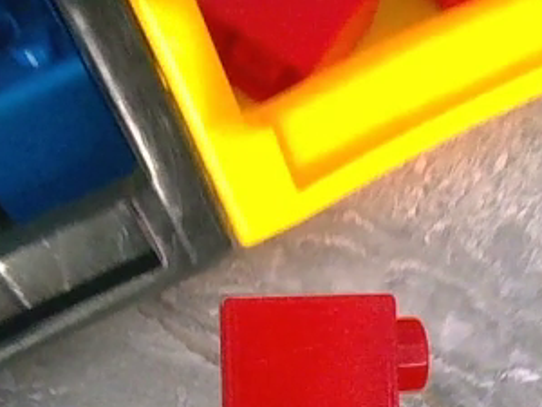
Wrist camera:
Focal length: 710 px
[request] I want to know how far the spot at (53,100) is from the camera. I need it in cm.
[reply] Approximately 15.7 centimetres.
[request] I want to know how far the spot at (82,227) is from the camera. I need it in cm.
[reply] Approximately 14.3 centimetres.
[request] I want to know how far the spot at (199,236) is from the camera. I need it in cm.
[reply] Approximately 15.2 centimetres.
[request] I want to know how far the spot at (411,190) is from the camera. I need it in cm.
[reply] Approximately 19.3 centimetres.
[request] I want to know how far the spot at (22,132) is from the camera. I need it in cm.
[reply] Approximately 15.8 centimetres.
